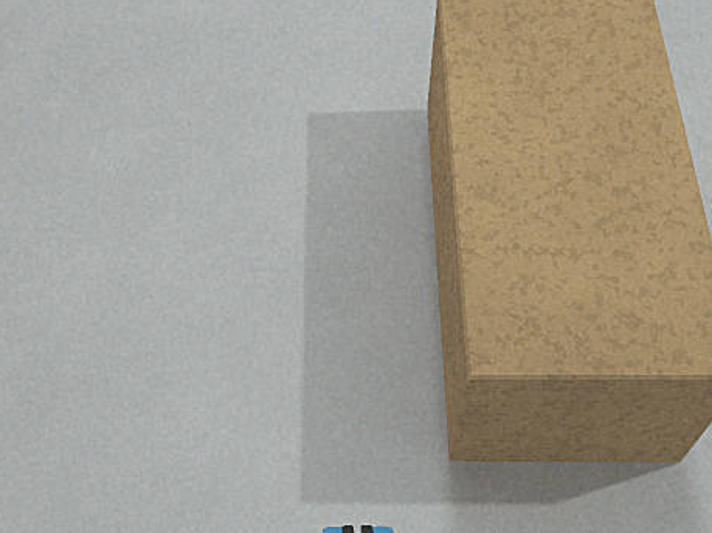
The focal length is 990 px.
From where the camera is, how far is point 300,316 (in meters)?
0.301

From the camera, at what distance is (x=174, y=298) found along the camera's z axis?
0.998 feet

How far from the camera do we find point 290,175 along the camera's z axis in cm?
32.9

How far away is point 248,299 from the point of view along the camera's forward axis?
304 millimetres

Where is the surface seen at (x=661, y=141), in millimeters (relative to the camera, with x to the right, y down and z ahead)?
(81, -33, 266)

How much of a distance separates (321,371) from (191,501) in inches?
2.10

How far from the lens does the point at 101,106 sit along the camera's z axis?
34.5 centimetres

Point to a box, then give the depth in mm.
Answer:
(570, 233), 251 mm

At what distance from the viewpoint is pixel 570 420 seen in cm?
25.2

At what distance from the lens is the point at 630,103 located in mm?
273

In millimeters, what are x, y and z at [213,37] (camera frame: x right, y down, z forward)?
(-53, -85, 362)

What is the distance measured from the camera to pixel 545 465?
277 mm

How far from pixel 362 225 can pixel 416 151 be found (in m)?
0.035
